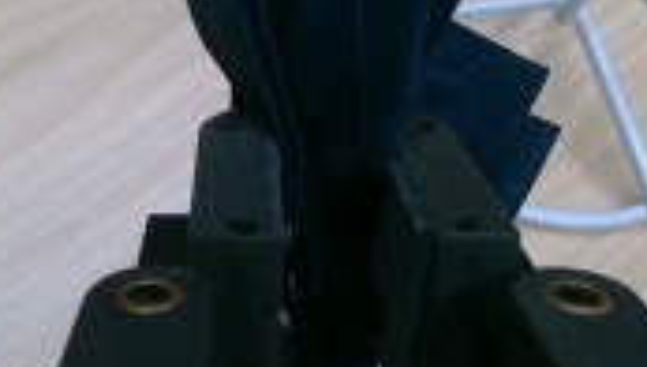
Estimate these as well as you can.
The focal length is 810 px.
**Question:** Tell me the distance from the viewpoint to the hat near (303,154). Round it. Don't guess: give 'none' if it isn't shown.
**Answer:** none

**Question:** depth of point (143,185) relative to the fabric near (349,9), how much more
Round it. Don't guess: give 'none' if it isn't shown.
**Answer:** around 0.13 m

